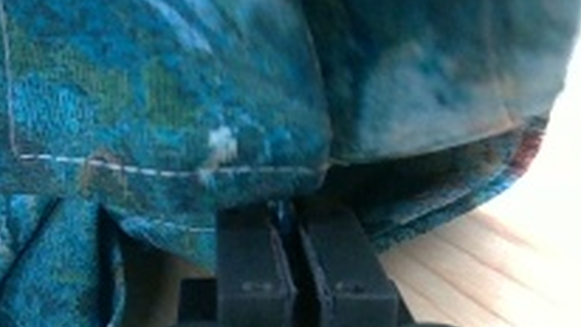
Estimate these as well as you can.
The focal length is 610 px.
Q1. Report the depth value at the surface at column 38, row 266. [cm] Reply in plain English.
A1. The distance from the camera to the surface at column 38, row 266 is 13.1 centimeters.

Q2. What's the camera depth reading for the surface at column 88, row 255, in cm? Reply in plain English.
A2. The z-distance from the camera to the surface at column 88, row 255 is 12.9 centimeters.

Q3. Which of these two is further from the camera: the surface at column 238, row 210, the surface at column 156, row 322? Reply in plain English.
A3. Between the surface at column 238, row 210 and the surface at column 156, row 322, the one lying at greater depth is the surface at column 156, row 322.

